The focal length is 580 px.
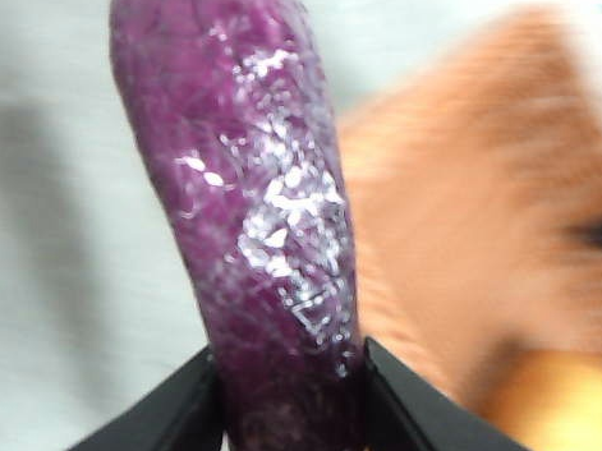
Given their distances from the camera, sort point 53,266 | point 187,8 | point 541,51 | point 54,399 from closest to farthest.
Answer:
point 187,8 < point 54,399 < point 53,266 < point 541,51

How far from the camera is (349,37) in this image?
1.664 feet

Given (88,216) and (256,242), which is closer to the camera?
(256,242)

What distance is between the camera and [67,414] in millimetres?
274

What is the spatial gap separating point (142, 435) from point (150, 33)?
0.197 feet

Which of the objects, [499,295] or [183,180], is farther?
[499,295]

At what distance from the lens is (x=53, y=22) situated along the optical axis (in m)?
0.362

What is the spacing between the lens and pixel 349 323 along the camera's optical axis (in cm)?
10.6

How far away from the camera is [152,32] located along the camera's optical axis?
0.087m

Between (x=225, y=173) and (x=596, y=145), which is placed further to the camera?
(x=596, y=145)

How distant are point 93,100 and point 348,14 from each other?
262 millimetres

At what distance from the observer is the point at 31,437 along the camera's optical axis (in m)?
0.262

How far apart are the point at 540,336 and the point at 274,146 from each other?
34.2 cm

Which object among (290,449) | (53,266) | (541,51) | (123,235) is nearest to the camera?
(290,449)

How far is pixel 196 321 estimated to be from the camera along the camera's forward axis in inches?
13.08

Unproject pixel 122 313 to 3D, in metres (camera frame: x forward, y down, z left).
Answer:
(0.309, 0.047, 0.096)

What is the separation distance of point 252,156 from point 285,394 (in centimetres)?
4.4

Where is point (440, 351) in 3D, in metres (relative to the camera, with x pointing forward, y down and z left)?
(0.341, 0.074, -0.082)

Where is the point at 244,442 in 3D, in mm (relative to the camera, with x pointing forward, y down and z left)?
(113, 43, 11)

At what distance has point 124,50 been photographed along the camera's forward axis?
0.089m

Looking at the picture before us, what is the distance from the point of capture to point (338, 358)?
10.5 cm

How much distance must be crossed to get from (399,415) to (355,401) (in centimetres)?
1.9
